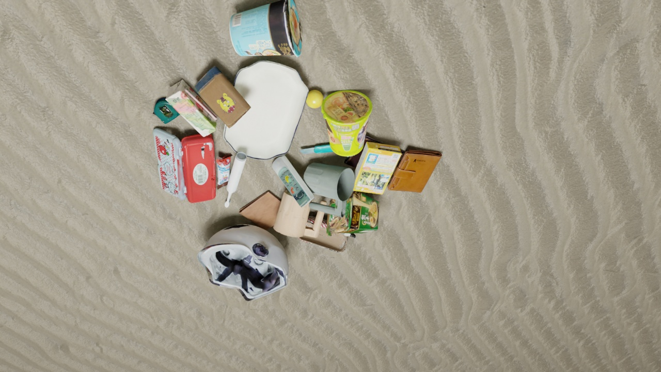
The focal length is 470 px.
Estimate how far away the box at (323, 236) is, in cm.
134.3
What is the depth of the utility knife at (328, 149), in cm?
116.6
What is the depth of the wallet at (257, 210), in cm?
130.8
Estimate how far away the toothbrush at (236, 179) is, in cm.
120.3
